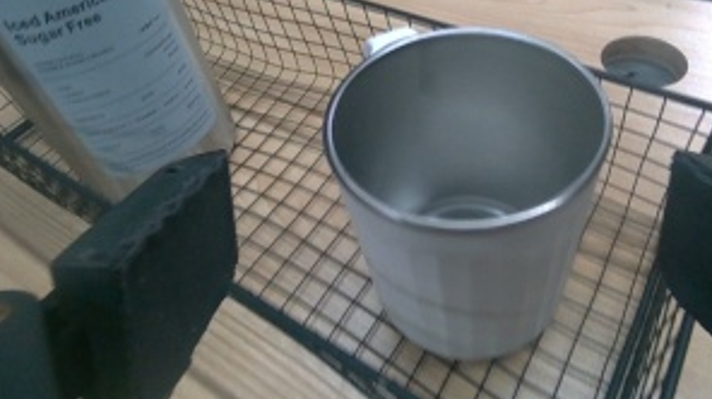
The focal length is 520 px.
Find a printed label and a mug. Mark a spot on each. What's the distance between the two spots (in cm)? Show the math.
Printed label: pixel (90, 39), depth ~ 20.6 cm
Mug: pixel (470, 183), depth ~ 24.2 cm
Offset in the image plane ~ 16.6 cm
Depth offset = 24.2 - 20.6 = 3.6 cm
Distance = sqrt(offset in the image plane**2 + depth offset**2) = sqrt(16.6**2 + 3.6**2) = 17.0 cm
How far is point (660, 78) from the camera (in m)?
0.320
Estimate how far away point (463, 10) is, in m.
0.377
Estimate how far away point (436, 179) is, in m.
0.238
